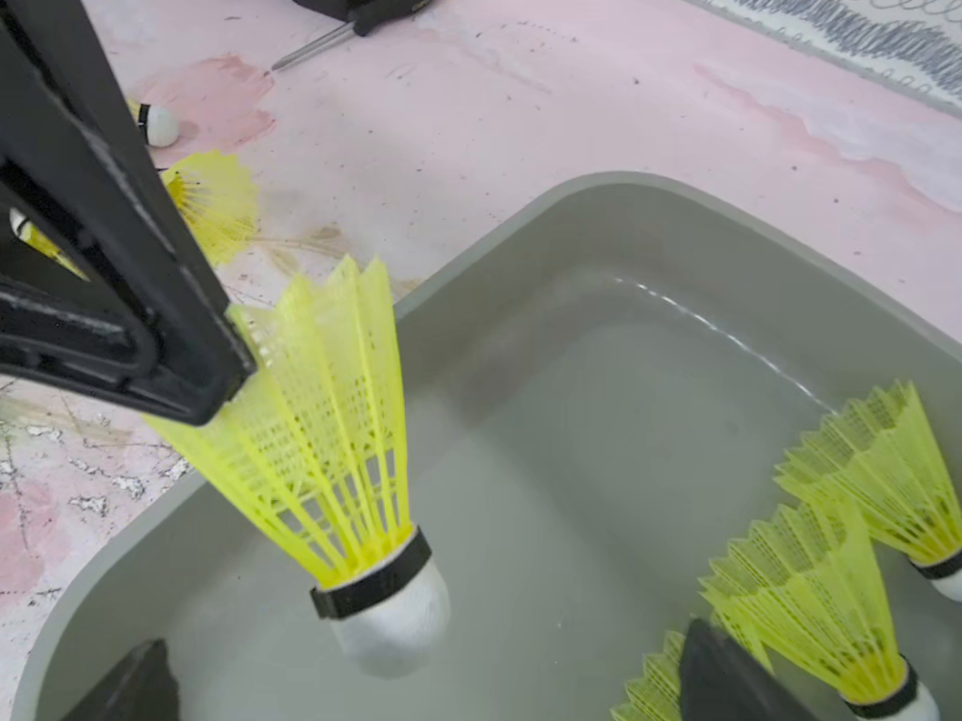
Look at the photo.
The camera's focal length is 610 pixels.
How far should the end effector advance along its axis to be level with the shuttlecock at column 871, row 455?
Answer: 0.13 metres.
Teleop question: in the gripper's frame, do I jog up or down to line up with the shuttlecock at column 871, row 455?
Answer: Down.
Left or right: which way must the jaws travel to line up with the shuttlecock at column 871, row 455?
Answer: Right.
